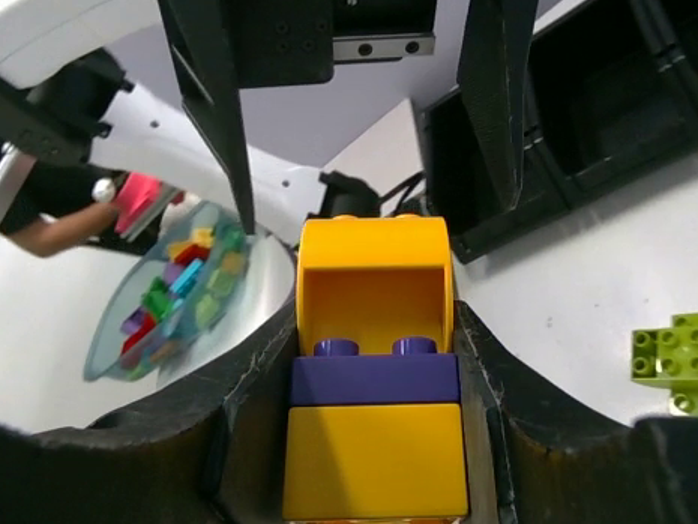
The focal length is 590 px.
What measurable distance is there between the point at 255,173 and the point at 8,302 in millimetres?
1936

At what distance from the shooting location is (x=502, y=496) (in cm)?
6.8

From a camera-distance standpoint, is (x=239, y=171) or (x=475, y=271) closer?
(x=239, y=171)

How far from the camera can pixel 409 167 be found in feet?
2.43

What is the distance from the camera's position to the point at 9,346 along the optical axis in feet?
6.16

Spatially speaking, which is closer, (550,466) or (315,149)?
(550,466)

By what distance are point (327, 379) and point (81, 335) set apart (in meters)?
1.56

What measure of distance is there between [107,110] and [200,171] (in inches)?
3.36

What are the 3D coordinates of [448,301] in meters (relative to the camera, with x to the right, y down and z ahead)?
(0.021, 0.008, 0.123)

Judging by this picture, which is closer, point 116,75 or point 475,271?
point 116,75

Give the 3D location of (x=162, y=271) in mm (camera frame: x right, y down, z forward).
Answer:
(-336, 15, 1103)

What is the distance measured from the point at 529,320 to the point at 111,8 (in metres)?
0.39

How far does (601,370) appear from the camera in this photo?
0.43 meters

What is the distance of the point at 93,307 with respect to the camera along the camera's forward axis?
1559 millimetres

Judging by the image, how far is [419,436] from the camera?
4.18 inches

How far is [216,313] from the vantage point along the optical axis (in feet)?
3.08

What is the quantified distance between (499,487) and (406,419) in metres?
0.04

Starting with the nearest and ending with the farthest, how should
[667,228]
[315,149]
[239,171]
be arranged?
[239,171] < [667,228] < [315,149]

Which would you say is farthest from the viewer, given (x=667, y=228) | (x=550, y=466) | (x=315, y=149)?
(x=315, y=149)

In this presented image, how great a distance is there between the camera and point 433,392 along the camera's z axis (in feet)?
0.36

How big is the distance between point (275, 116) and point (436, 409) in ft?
2.57

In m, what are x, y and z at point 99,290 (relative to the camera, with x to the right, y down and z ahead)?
(-0.645, 0.073, 1.595)

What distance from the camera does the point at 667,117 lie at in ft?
1.57
